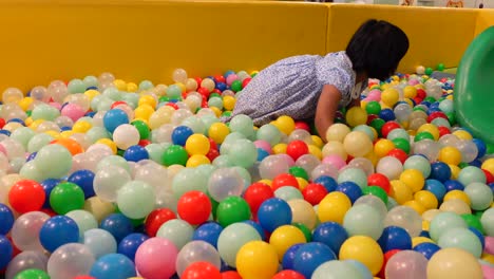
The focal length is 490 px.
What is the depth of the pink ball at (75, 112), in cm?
153.4
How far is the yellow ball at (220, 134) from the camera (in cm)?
136.3
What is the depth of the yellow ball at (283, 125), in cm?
148.3
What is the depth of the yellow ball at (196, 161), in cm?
116.6
